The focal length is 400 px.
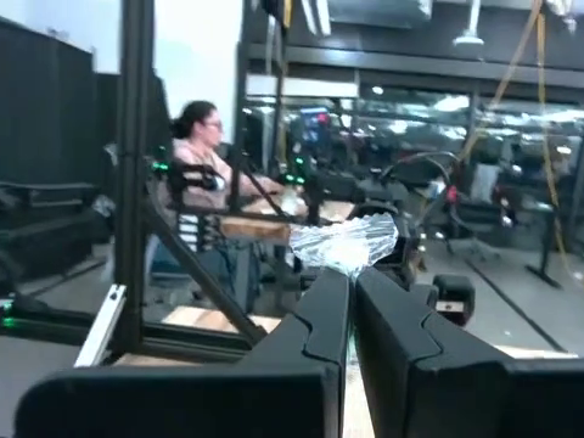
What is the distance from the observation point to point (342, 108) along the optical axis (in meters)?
4.435

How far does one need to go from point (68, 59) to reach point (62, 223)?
2.845 meters

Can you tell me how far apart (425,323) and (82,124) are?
11.773 ft

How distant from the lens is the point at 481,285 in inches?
144.99

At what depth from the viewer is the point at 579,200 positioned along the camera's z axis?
13.880 ft

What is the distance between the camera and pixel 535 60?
4.028 metres

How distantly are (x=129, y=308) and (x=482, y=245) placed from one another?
4633 mm

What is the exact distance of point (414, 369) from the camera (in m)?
0.061

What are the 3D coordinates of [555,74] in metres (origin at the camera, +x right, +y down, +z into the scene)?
(2.805, -1.536, 4.018)

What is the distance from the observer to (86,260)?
2.645 feet

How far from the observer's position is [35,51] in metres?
2.776

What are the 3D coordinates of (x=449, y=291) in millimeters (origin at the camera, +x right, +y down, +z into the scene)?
(162, 74, 399)

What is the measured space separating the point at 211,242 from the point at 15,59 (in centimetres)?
202.2

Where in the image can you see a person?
(201, 153)

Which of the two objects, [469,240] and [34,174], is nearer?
[34,174]

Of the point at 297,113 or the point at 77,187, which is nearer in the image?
the point at 77,187

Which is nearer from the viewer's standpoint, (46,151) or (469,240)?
(46,151)

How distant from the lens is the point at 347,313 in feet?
0.257
